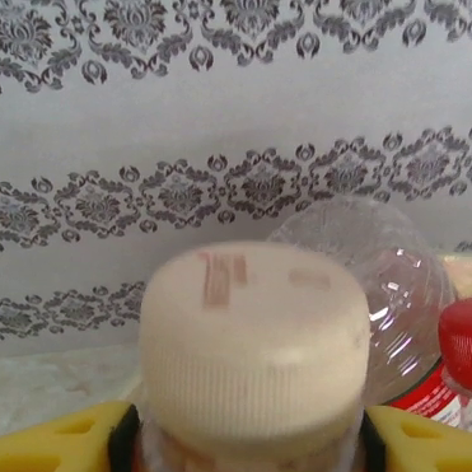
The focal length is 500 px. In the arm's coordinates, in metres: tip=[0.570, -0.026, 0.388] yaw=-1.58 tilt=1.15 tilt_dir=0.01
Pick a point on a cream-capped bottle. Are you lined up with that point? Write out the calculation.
Cream-capped bottle: at (253, 337)
Going straight down, the gripper lands at: (249, 428)
Error right in the picture ≈ 0.002 m
Error up in the picture ≈ 0.000 m
Picture right, in the arm's axes = (cos(yaw), sin(yaw)) = (cos(-1.58), sin(-1.58)) = (-0.009, -1.000)
Picture up, in the arm's axes = (-sin(yaw), cos(yaw)) = (1.000, -0.009)
Move = error right * picture right + error up * picture up = 0.002 * (-0.009, -1.000) + 0.000 * (1.000, -0.009) = (0.000, -0.002) m
New position = tip + move = (0.570, -0.026) + (0.000, -0.002) = (0.570, -0.028) m
Distance to move = sqrt(0.000^2 + (-0.002)^2) = 0.002 m
Lined up (within 0.02 m)? 0.002 < 0.02, so yes
